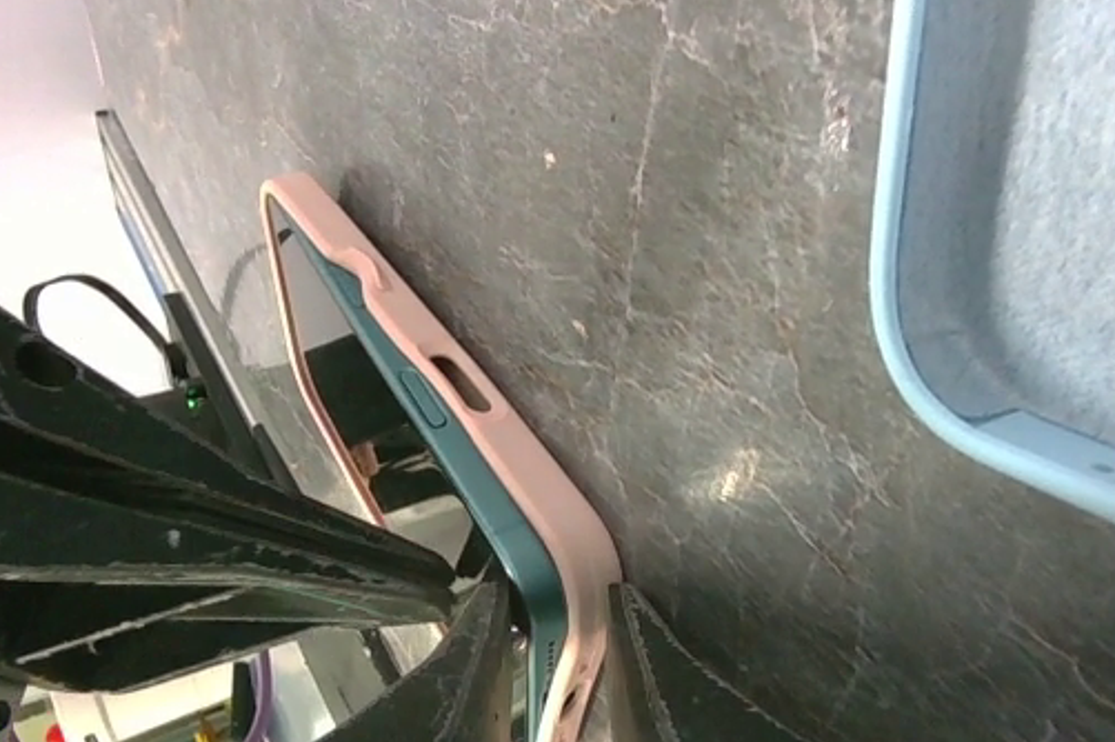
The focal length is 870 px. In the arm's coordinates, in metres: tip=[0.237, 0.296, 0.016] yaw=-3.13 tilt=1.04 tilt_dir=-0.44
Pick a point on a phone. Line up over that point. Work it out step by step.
Phone: at (449, 467)
Going straight down, the gripper lands at: (564, 603)
Offset right in the picture ≈ -0.027 m
Offset up in the picture ≈ 0.017 m
Picture right, in the arm's axes = (cos(yaw), sin(yaw)) = (cos(-3.13), sin(-3.13)) = (-1.000, -0.012)
Picture up, in the arm's axes = (-sin(yaw), cos(yaw)) = (0.012, -1.000)
Move = offset right · picture right + offset up · picture up = -0.027 · (-1.000, -0.012) + 0.017 · (0.012, -1.000) = (0.027, -0.017) m
Goal = tip + move = (0.237, 0.296) + (0.027, -0.017) = (0.264, 0.279) m
Length of the move = √(0.027² + (-0.017)²) = 0.032 m
Lined up before the move (within 0.02 m)? 0.032 ≥ 0.02, so no
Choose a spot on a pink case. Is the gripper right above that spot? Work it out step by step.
Pink case: at (558, 512)
Going straight down, the gripper lands at: (564, 603)
Offset right in the picture ≈ -0.007 m
Offset up in the picture ≈ 0.014 m
Picture right, in the arm's axes = (cos(yaw), sin(yaw)) = (cos(-3.13), sin(-3.13)) = (-1.000, -0.012)
Picture up, in the arm's axes = (-sin(yaw), cos(yaw)) = (0.012, -1.000)
Move = offset right · picture right + offset up · picture up = -0.007 · (-1.000, -0.012) + 0.014 · (0.012, -1.000) = (0.007, -0.014) m
Goal = tip + move = (0.237, 0.296) + (0.007, -0.014) = (0.244, 0.282) m
Length of the move = √(0.007² + (-0.014)²) = 0.016 m
Lined up (within 0.02 m)? 0.016 < 0.02, so yes
